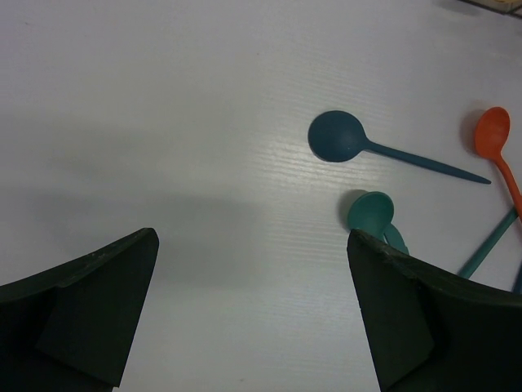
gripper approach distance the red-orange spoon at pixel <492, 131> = 13.6 centimetres
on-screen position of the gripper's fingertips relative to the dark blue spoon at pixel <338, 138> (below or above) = below
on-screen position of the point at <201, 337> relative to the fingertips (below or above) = below
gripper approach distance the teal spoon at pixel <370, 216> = 7.5 centimetres
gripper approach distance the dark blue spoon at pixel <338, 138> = 11.5 centimetres
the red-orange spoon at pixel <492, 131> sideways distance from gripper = right by 20.3 centimetres
